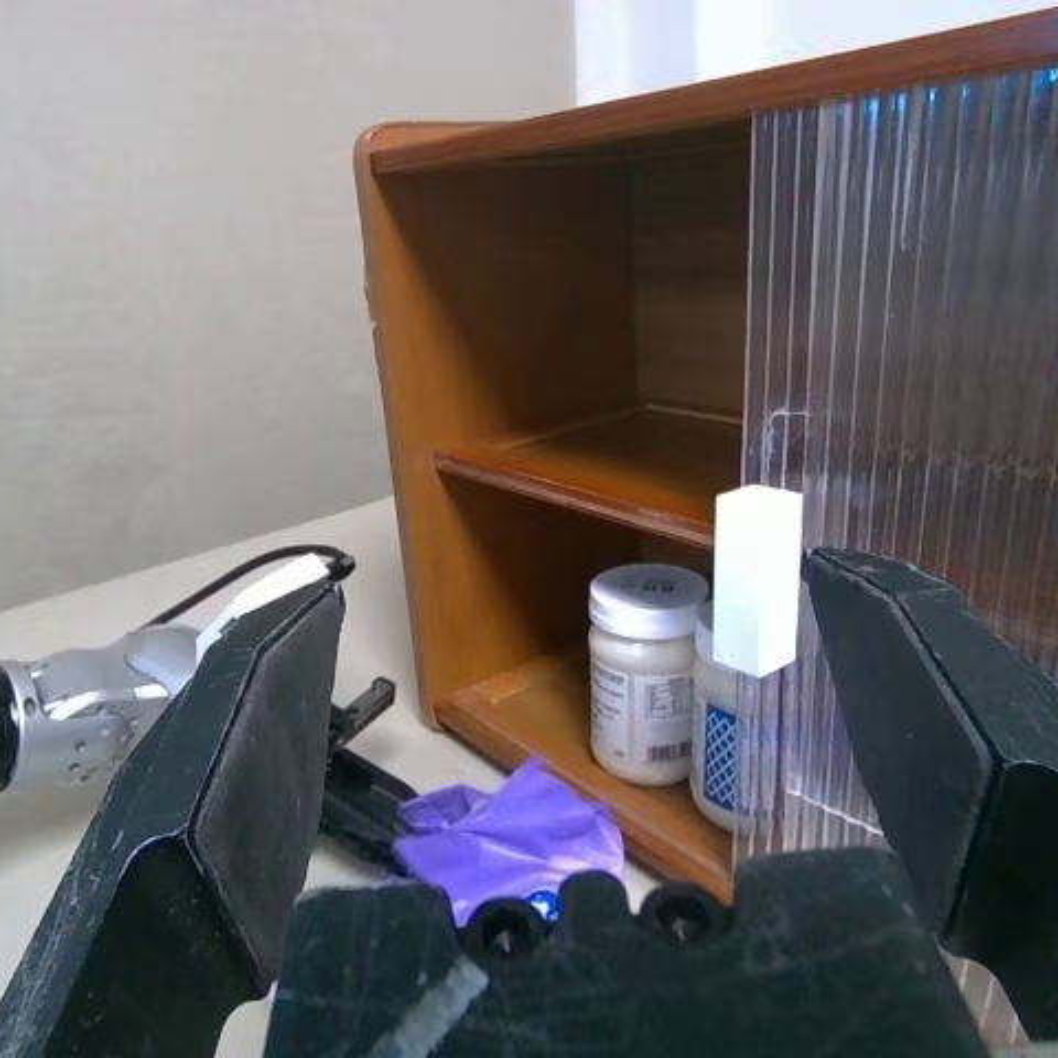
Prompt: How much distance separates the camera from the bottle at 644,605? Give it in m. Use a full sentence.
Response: The z-distance from the camera to the bottle at 644,605 is 0.353 m.

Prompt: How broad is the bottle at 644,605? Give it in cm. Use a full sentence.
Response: The estimated width of the bottle at 644,605 is 4.2 cm.

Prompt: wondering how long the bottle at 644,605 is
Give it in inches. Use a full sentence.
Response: The real-world length of the bottle at 644,605 comes to approximately 3.7 in.

